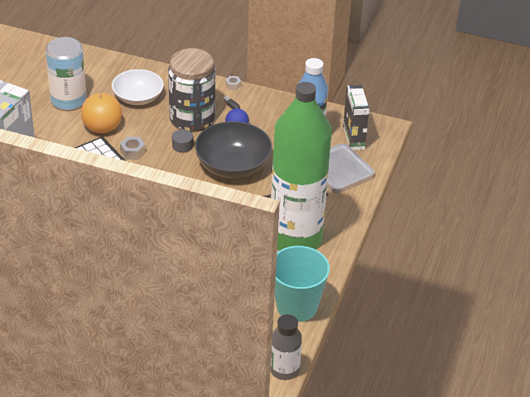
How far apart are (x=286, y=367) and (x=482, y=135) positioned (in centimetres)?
182.1

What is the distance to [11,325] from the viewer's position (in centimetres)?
168.9

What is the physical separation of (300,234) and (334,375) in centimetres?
92.6

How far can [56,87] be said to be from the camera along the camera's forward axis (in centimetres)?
234.7

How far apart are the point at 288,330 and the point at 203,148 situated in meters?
0.517

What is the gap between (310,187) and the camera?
2030 mm

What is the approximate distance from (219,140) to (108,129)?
19.6 cm

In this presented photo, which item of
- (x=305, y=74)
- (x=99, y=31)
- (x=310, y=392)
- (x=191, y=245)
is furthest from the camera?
(x=99, y=31)

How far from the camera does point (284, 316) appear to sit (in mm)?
1889

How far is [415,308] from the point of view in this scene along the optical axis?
3.111 metres

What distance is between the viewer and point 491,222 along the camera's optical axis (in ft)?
10.948

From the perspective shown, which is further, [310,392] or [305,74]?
[310,392]

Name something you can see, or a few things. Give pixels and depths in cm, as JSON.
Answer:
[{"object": "bottle", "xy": [286, 348], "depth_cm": 188.8}, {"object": "jar", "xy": [191, 89], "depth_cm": 228.2}]

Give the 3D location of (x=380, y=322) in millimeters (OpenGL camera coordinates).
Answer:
(272, -291, -3074)

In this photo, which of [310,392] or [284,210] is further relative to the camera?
[310,392]

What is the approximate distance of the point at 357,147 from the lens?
232.3 cm

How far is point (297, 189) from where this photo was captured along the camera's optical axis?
6.661ft

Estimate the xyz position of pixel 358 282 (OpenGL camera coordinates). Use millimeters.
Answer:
(226, -204, -3167)
